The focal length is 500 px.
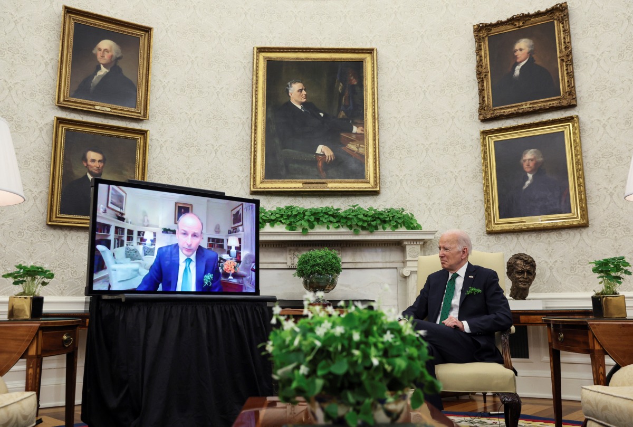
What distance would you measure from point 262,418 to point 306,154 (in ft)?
12.2

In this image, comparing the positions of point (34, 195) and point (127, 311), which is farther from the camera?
point (34, 195)

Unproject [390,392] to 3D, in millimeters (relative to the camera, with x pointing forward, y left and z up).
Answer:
(1482, -220, -532)

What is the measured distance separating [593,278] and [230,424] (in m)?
3.56

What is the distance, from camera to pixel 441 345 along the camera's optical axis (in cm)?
329

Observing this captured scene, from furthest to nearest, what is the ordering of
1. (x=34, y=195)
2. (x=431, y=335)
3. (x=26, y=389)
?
1. (x=34, y=195)
2. (x=431, y=335)
3. (x=26, y=389)

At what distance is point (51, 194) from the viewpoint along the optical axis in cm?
468

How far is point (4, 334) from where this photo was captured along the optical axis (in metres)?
2.97

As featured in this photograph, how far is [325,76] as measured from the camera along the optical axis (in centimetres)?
561

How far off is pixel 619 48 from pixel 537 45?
74 centimetres

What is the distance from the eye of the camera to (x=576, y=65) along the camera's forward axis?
5.03 metres

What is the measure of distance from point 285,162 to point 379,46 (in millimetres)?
1729

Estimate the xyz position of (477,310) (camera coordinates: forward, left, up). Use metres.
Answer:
(3.60, -1.16, -0.70)

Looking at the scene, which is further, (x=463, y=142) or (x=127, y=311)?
(x=463, y=142)

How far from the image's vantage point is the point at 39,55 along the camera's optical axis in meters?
4.91

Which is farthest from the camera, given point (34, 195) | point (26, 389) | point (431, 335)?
point (34, 195)

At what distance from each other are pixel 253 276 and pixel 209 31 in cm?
311

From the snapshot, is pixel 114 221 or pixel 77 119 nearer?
pixel 114 221

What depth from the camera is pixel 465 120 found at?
5.41 m

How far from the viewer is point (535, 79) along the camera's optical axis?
514cm

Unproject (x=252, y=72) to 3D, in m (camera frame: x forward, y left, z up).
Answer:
(5.59, 0.72, 1.58)

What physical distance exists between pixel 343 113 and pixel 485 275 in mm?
2596

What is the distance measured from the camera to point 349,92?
18.3ft
